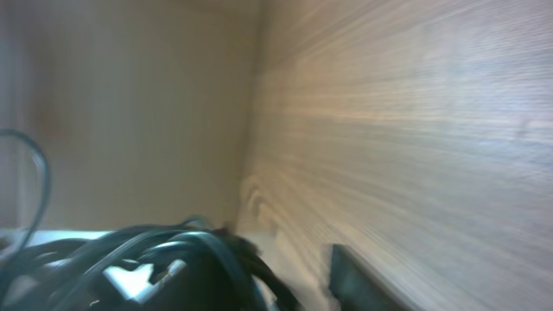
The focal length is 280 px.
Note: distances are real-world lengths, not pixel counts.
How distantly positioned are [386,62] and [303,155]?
0.725 ft

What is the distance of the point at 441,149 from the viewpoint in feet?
0.80

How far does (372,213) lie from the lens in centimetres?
32.0

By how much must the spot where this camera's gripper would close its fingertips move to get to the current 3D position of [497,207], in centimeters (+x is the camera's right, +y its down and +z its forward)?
(16.2, 0.3, 10.6)

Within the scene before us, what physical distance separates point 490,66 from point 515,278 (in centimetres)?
15.3

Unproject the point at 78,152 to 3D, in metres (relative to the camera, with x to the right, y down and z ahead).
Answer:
(-0.519, -0.006, 0.737)

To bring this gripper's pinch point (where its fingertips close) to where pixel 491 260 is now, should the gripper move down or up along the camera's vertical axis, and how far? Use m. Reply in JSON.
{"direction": "down", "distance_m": 0.042}

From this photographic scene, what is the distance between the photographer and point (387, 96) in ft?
1.02

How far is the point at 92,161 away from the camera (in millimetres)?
751

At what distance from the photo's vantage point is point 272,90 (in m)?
0.67

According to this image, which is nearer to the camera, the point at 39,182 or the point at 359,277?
the point at 359,277

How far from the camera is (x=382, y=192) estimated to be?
30.9 cm

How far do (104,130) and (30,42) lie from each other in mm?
253

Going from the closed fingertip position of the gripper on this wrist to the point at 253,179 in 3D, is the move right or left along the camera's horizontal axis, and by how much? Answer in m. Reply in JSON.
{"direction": "left", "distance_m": 0.054}

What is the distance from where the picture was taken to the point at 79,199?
2.507ft

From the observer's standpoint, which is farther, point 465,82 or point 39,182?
point 39,182

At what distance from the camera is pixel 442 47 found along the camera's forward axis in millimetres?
251

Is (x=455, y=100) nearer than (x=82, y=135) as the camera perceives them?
Yes

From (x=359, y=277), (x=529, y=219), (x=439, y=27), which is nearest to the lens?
(x=359, y=277)

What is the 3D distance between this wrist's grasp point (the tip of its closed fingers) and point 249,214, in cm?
70.2

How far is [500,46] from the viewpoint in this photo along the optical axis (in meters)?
0.21

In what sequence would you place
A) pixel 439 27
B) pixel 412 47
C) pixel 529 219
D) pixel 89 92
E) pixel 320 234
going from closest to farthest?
pixel 529 219 → pixel 439 27 → pixel 412 47 → pixel 320 234 → pixel 89 92

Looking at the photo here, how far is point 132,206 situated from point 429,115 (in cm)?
79.8

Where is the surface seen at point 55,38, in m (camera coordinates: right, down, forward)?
(-0.531, -0.284, 0.676)

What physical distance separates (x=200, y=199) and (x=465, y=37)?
76.7cm

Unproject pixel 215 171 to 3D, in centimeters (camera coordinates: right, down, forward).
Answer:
(-17.5, 5.0, 84.8)

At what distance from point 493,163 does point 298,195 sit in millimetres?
327
